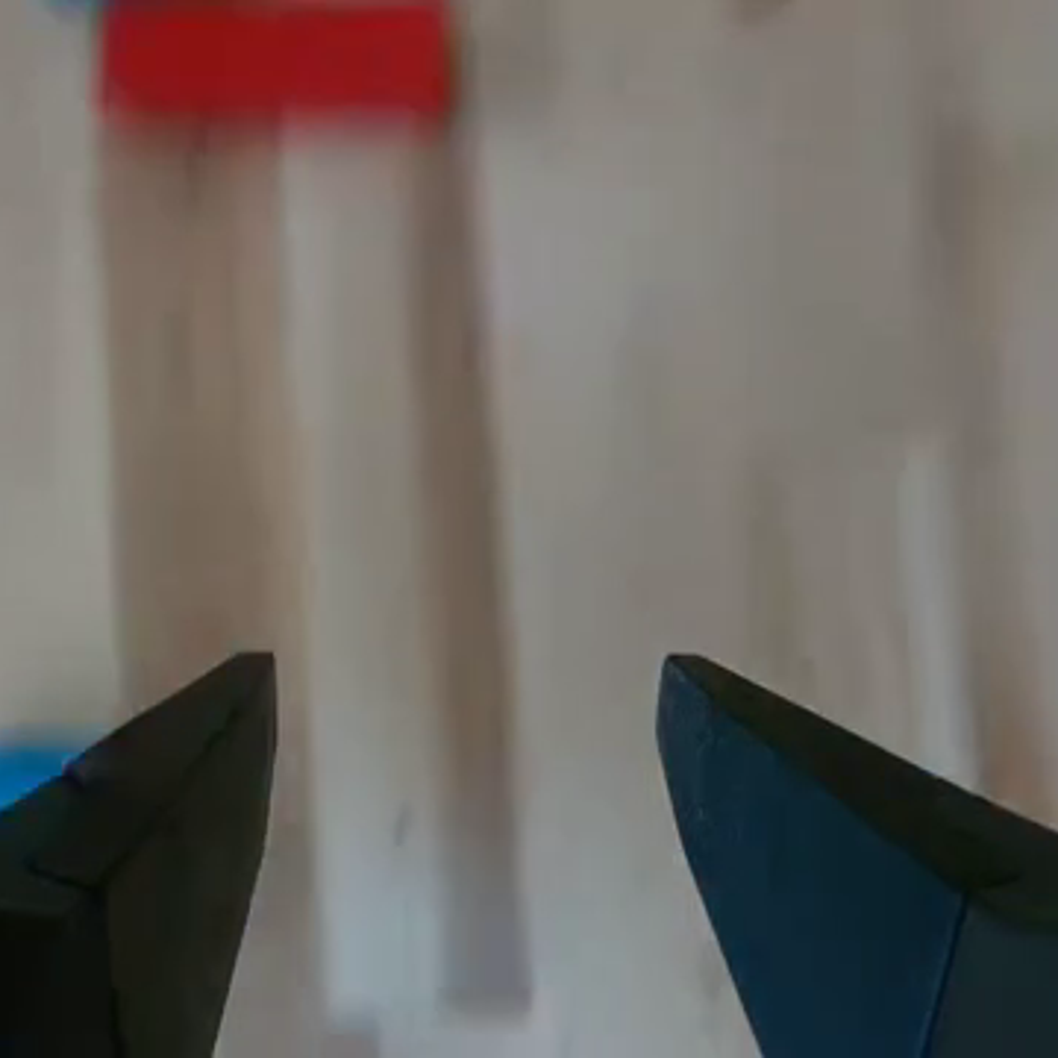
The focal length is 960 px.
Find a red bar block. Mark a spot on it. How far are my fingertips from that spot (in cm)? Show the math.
Where the fingertips would meet: pixel (485, 704), depth: about 11.0 cm
Red bar block: pixel (336, 60), depth: about 19.8 cm
Ahead = object depth - fingertip depth = 19.8 - 11.0 = 8.8 cm
Right of the fingertips: about -2.3 cm
Down from the fingertips: about -11.9 cm
Distance = sqrt(ahead^2 + right^2 + down^2) = sqrt(8.8^2 + (-2.3)^2 + (-11.9)^2) = 15.0 cm
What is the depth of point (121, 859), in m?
0.061
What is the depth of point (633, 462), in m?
0.199
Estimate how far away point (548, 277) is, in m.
0.203
